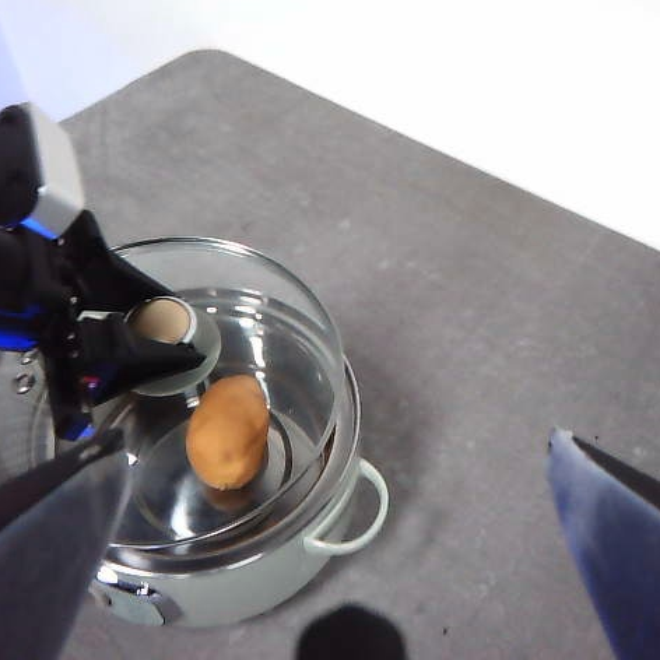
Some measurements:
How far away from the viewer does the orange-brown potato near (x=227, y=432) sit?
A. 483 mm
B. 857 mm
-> A
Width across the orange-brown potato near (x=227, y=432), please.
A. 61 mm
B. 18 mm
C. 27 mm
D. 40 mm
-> A
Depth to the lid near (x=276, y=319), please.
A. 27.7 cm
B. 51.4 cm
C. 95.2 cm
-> B
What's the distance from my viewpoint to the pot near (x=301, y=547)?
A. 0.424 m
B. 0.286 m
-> A
